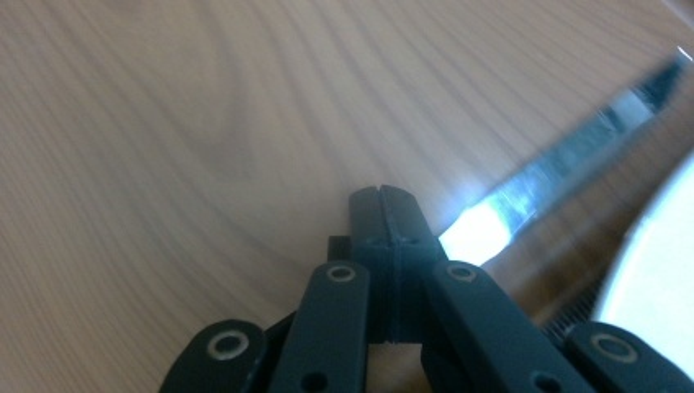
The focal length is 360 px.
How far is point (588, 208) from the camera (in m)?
0.104
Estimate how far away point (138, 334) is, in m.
0.112
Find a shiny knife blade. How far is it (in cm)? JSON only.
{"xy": [490, 223], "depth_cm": 10.6}
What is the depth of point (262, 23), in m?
0.118
